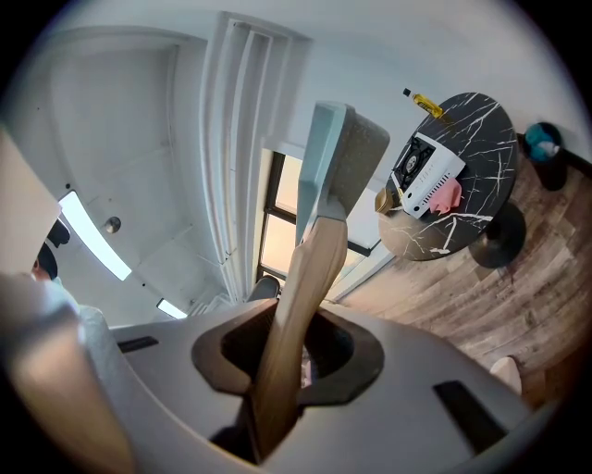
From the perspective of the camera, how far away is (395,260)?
1.440 metres

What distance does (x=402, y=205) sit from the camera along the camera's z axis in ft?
1.455

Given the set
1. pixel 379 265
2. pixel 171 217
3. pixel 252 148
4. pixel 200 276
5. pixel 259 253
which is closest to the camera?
pixel 252 148

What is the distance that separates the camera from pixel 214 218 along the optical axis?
1.378m

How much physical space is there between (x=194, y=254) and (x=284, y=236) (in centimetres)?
249.0

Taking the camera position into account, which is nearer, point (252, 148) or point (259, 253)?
point (252, 148)

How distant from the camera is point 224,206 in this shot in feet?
4.863

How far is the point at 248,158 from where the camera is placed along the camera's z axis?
1402mm

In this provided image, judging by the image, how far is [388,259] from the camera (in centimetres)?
153.9

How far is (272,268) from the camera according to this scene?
336.3 cm

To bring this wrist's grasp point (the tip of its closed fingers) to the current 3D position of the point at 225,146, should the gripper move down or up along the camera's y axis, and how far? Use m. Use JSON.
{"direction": "up", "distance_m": 0.816}

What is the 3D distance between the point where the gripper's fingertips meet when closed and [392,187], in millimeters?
940

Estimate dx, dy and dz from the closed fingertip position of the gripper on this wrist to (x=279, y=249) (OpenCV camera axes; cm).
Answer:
(-27.7, 27.7, 265.7)

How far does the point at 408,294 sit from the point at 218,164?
2133 millimetres

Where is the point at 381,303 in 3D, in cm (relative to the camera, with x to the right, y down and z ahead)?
(98.2, 78.7, 131.0)

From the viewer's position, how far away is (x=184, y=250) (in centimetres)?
268.5

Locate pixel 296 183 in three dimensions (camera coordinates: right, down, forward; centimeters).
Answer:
(3.3, -64.0, 174.1)

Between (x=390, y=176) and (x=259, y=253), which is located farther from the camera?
(x=259, y=253)

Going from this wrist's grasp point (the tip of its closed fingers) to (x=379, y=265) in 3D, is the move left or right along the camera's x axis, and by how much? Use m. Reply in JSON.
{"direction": "right", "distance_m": 1.129}

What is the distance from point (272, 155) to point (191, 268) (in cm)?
347.9

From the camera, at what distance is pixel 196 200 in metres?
2.013

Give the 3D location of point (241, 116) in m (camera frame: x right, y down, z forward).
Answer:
(-0.489, -1.100, 1.034)

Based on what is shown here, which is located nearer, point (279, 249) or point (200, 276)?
point (279, 249)

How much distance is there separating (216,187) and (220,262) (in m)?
1.163

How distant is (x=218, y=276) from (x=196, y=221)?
2101 mm

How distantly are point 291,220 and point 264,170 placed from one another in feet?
2.770

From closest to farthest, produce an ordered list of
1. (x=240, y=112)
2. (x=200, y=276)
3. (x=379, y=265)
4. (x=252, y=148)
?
(x=240, y=112), (x=252, y=148), (x=379, y=265), (x=200, y=276)
